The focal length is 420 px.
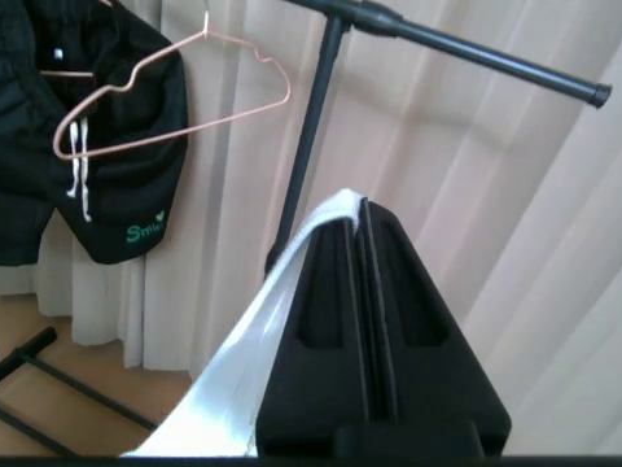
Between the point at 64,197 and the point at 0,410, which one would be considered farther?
the point at 0,410

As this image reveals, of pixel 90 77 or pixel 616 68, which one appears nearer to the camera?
pixel 616 68

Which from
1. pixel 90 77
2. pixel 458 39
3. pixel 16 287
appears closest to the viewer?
pixel 458 39

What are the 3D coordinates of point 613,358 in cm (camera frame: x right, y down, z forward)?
(58.6, 24.3, 78.7)

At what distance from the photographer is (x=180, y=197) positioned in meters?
1.01

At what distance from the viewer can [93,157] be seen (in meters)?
0.74

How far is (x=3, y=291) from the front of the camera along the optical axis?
144.3cm

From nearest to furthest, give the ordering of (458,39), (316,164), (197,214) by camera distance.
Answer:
(458,39) → (316,164) → (197,214)

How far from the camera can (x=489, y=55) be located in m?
0.44

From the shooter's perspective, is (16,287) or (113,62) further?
(16,287)

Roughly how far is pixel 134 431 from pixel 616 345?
121.0cm

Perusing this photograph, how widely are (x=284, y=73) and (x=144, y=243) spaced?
0.47 metres

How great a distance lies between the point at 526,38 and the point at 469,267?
419 mm

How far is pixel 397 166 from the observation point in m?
0.82

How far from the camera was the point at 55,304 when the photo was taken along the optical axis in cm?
137.7

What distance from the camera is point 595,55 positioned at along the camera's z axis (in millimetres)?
593

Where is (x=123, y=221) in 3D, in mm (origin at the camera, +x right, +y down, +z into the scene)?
(-376, -25, 852)

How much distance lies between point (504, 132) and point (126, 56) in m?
0.66

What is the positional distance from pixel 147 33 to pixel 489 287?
77.8 cm

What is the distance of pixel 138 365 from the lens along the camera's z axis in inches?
52.16

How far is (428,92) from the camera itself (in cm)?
74.2

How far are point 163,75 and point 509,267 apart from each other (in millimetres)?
736

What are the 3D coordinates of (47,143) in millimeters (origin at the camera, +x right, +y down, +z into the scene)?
(-416, -142, 669)
